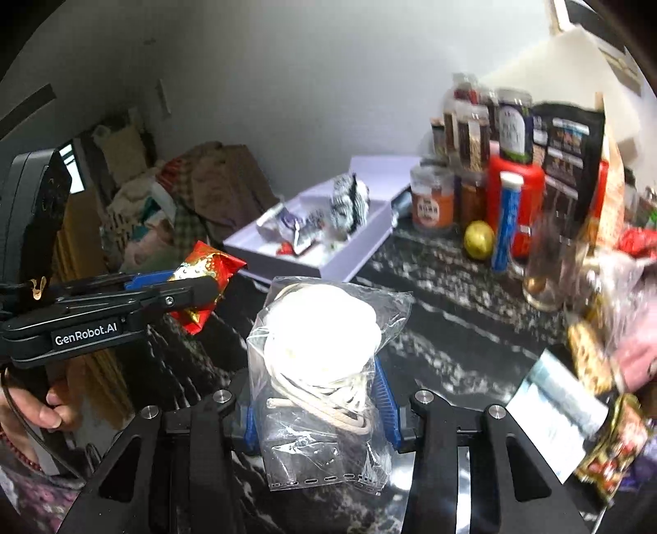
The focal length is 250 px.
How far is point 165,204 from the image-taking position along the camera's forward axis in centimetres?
78.0

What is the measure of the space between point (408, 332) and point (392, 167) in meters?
0.504

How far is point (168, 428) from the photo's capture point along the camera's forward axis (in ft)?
0.203

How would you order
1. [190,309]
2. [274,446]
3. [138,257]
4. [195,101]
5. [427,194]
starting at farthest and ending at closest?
1. [195,101]
2. [138,257]
3. [427,194]
4. [190,309]
5. [274,446]

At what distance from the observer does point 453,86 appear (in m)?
0.394

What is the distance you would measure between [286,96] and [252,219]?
0.515 metres

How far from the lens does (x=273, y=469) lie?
0.250 feet

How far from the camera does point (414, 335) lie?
270mm

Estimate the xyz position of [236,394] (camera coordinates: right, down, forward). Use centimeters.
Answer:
(-3.2, 4.1, 8.1)

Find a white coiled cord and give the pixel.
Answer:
(320, 341)

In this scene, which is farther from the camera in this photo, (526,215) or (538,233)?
(526,215)

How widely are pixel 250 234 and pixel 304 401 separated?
42.8 centimetres

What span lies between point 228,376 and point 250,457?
0.107 m

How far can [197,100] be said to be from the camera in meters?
1.079

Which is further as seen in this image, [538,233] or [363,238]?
[363,238]

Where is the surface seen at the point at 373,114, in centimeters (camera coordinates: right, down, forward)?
(13.8, -46.3, 58.4)

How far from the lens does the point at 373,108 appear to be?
574 millimetres

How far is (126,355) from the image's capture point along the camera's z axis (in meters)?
0.318
